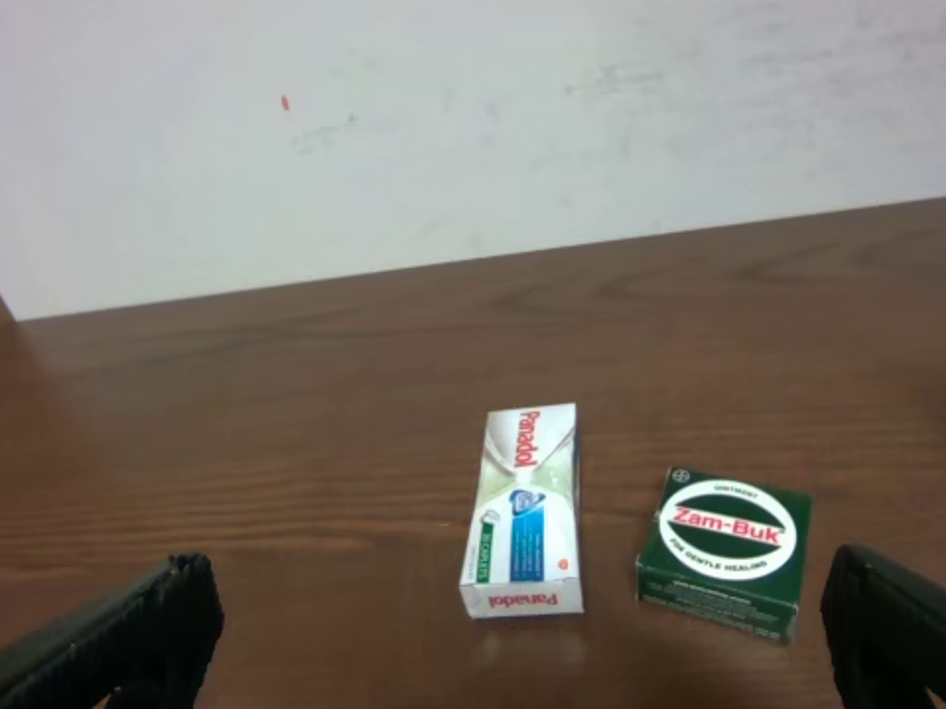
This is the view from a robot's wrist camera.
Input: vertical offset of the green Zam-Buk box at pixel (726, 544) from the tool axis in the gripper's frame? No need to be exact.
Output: 11 centimeters down
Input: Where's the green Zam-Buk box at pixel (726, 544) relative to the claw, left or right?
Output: Right
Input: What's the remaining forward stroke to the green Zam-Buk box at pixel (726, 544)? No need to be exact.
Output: 13 centimeters
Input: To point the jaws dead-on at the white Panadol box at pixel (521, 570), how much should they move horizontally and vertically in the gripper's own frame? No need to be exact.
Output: 1 centimeter right, then 13 centimeters down
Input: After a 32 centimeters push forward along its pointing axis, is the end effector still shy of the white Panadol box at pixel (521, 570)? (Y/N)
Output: N
